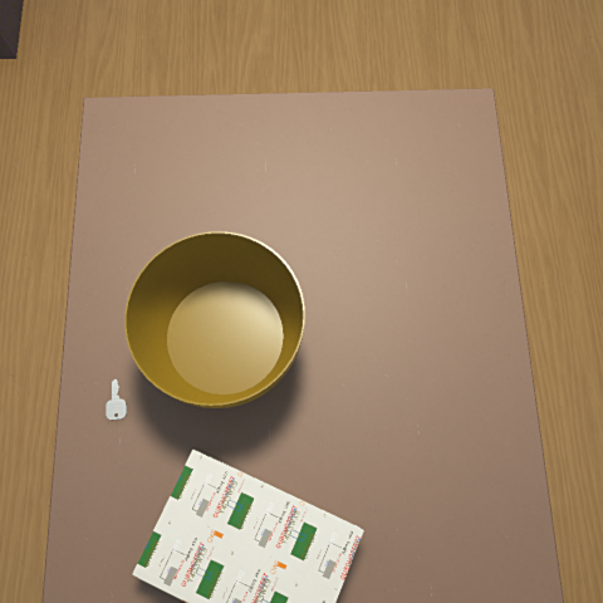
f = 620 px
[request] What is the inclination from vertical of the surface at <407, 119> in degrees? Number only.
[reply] 90
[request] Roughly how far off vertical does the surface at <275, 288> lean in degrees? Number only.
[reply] 22
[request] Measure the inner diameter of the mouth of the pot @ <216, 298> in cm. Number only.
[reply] 17.1
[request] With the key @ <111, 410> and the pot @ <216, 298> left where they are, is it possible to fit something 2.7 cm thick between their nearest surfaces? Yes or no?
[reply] yes
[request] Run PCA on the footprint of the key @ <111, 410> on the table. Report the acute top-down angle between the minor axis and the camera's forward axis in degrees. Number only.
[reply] 83
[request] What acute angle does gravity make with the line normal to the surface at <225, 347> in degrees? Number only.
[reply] 0
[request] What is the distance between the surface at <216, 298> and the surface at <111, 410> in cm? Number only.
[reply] 16.6
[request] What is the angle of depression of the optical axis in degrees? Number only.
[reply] 73
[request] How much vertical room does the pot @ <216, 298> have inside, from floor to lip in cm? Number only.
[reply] 9.0
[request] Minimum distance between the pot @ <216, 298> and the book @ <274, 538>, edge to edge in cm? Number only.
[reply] 4.5
